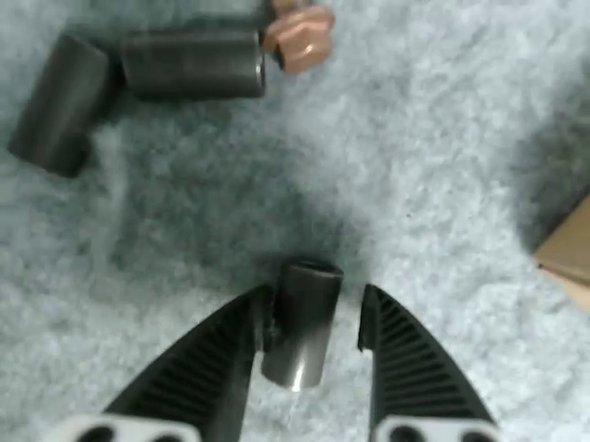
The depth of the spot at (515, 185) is 4.8 inches.
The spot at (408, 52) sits 4.6 inches from the camera.
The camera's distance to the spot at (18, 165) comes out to 4.5 inches.
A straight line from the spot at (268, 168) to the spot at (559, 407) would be 4.5 inches long.
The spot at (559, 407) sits 5.0 inches from the camera.
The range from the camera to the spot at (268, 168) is 4.6 inches.
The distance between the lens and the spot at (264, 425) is 5.0 inches.
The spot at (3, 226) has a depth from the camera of 4.6 inches.
